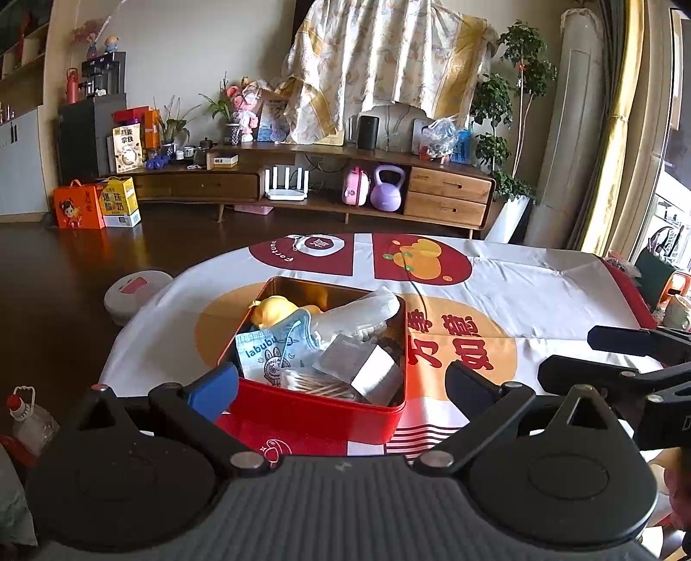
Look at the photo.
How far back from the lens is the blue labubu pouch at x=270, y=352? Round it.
34 cm.
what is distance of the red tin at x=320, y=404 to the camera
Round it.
27 cm.
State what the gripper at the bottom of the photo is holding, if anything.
Nothing; its jaws are open
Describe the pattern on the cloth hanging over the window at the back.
Yellowish floral print on white
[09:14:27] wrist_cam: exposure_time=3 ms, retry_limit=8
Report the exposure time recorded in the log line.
The exposure time is 3 ms.
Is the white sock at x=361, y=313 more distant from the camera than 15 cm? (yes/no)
Yes.
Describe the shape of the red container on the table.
Rectangular with rounded corners
